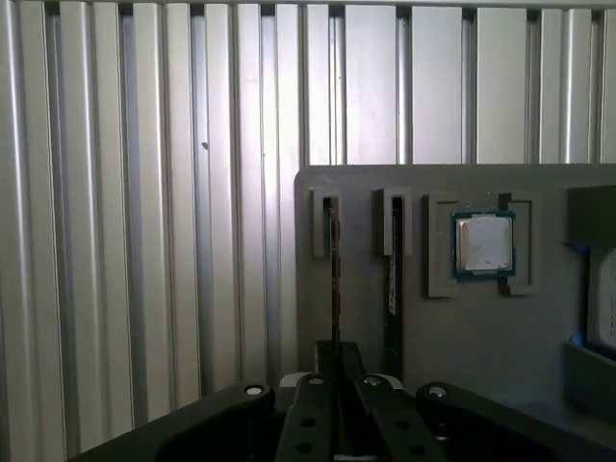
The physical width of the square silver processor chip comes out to 3 cm.
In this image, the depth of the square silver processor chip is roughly 21 cm.
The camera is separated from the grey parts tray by 22 cm.
